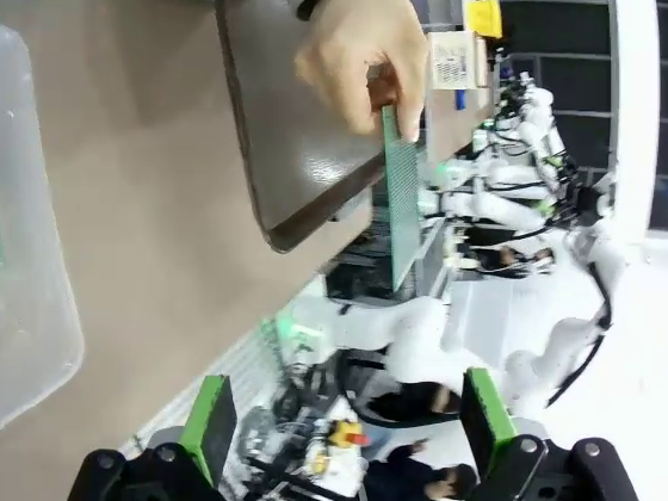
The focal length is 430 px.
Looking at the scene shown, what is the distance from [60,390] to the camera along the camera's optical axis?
426 mm

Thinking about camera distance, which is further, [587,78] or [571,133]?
[571,133]

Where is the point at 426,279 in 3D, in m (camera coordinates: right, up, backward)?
(0.511, -0.162, -2.340)

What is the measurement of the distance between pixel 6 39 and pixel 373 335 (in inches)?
39.11

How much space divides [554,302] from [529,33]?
3812mm

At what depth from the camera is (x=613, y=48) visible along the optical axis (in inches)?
177.27

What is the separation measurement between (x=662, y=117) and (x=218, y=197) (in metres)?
6.271

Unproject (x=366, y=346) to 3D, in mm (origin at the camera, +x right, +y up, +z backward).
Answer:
(84, -249, -1094)

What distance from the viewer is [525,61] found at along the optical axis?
207.51 inches

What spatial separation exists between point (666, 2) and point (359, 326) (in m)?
6.242

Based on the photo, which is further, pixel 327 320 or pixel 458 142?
pixel 458 142

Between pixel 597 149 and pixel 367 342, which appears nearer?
pixel 367 342

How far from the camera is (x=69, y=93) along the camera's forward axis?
406 mm

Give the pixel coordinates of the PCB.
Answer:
[403,212]

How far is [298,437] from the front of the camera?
3.961 feet

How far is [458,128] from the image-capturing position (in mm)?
2377

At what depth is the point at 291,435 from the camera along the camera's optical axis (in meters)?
1.192

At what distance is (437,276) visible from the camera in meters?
2.568
